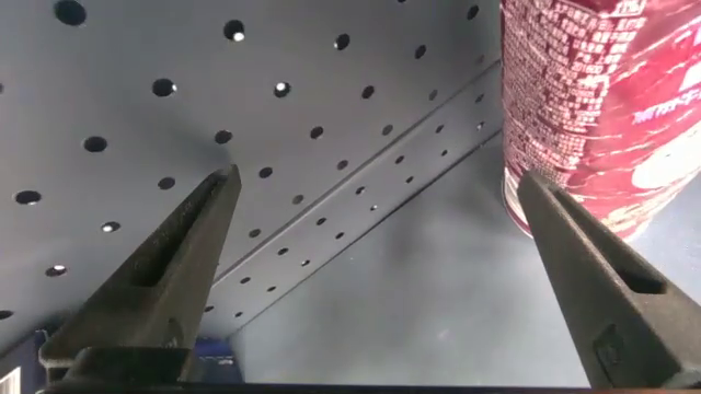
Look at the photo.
Which one is farther, camera-wise: the spot at pixel (65,114) or the spot at pixel (56,254)?
=> The spot at pixel (56,254).
How far is the spot at pixel (310,29) from where the picture was taken?
=> 10.2 centimeters.
Tell me which of the spot at pixel (129,164) and the spot at pixel (328,217) sits nearer to the lens.
=> The spot at pixel (129,164).
